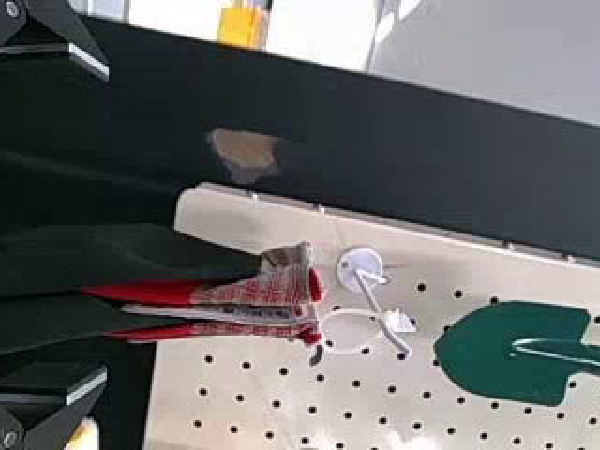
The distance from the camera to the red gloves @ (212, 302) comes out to 18.0 centimeters.
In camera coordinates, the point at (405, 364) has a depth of 31.8 centimeters.
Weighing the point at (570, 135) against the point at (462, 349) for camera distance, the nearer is the point at (462, 349).
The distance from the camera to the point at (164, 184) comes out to 29.8 centimeters.
